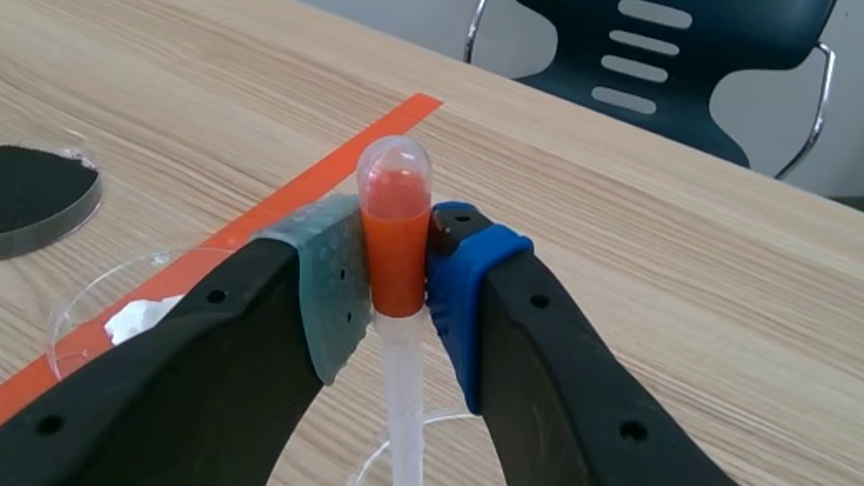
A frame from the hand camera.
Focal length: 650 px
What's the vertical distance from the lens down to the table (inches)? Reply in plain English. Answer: It's 8.2 inches up.
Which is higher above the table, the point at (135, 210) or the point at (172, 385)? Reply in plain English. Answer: It's the point at (172, 385).
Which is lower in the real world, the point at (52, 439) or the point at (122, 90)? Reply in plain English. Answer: It's the point at (122, 90).
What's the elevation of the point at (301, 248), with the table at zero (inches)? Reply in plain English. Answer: Its height is 5.8 inches.
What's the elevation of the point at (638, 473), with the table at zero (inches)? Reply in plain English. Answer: Its height is 6.3 inches.
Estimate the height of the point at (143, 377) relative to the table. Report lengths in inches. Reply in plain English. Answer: Its height is 6.0 inches.
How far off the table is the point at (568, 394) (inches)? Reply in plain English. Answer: It's 6.1 inches up.
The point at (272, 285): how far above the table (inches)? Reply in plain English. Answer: Its height is 5.8 inches.
